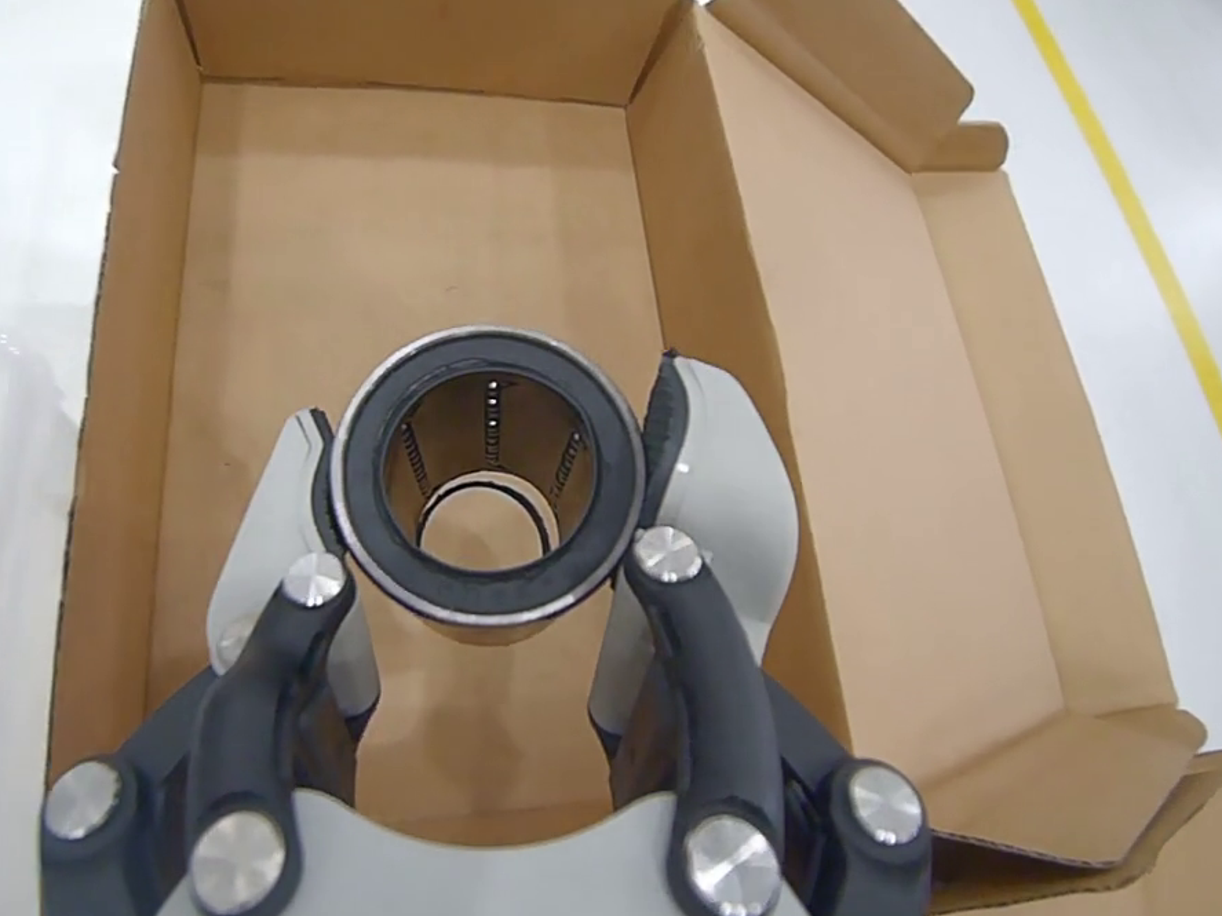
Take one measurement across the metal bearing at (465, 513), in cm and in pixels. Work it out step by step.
Physical span ≈ 5.1 cm
Endpoints: (406, 609), (569, 349)
Span in pixels = sqrt((569 - 406)^2 + (609 - 349)^2) = 307 px
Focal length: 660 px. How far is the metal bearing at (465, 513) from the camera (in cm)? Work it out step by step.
Distance = focal length * physical span / span in pixels = 660 * 5.1 / 307 = 11.0 cm
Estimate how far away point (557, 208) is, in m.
0.306
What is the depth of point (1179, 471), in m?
1.184
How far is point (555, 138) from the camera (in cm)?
31.9
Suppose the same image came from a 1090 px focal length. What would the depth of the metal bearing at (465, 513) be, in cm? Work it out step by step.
Distance = focal length * physical span / span in pixels = 1090 * 5.1 / 307 = 18.1 cm
